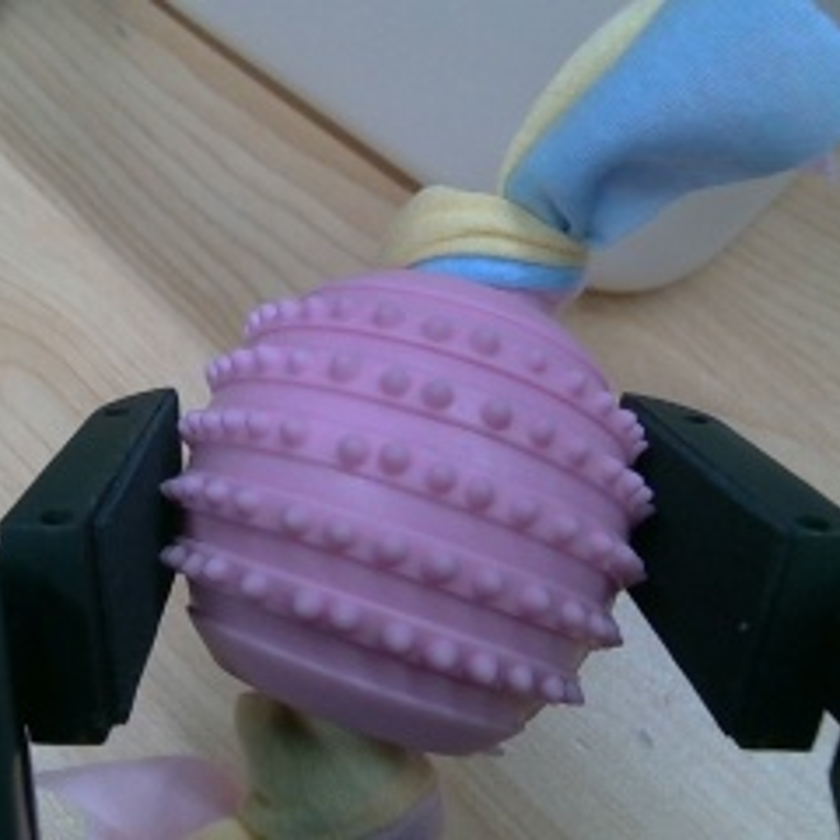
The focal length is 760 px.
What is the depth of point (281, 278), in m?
0.214
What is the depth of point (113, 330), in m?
0.207
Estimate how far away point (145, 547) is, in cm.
8.1
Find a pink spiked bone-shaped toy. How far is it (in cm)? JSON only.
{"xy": [411, 495], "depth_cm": 7.1}
